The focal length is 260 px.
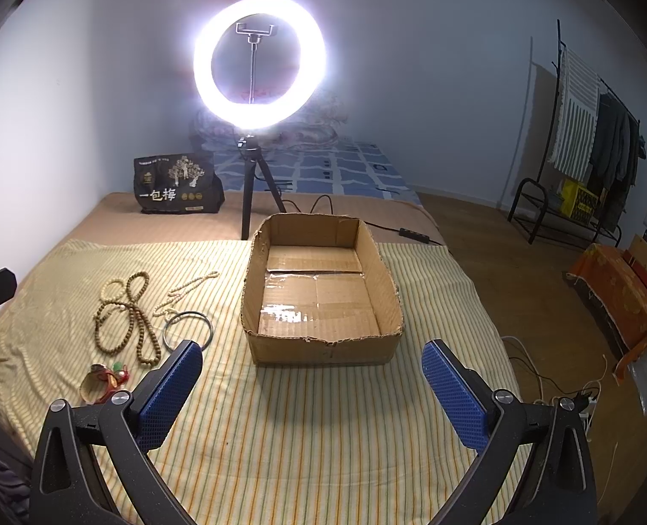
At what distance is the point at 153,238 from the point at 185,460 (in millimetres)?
453

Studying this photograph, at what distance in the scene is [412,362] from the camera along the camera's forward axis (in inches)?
11.69

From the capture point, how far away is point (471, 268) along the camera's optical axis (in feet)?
3.526

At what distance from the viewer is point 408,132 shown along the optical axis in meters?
1.556

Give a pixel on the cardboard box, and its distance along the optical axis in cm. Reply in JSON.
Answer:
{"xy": [322, 349], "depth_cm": 24.9}

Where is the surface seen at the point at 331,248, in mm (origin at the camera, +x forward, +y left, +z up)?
(479, -15, 26)

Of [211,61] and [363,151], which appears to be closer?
[211,61]

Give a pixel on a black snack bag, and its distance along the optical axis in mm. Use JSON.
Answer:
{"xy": [177, 185], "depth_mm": 538}

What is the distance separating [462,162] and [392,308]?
1.818m

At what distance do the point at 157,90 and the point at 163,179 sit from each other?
0.610 m

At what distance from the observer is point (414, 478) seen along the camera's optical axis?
18.0 centimetres

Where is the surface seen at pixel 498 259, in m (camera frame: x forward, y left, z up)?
(1.158, -0.924, 0.016)

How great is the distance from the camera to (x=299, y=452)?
0.202m

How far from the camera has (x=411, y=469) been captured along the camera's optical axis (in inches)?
7.41

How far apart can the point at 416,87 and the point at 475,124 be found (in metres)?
0.510

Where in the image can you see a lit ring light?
(259,62)

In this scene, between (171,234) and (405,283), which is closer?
(405,283)

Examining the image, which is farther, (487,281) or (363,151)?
(363,151)

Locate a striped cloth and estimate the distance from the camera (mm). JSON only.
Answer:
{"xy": [317, 429], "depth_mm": 224}

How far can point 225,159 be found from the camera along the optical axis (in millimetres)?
1014

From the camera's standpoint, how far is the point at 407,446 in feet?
0.687
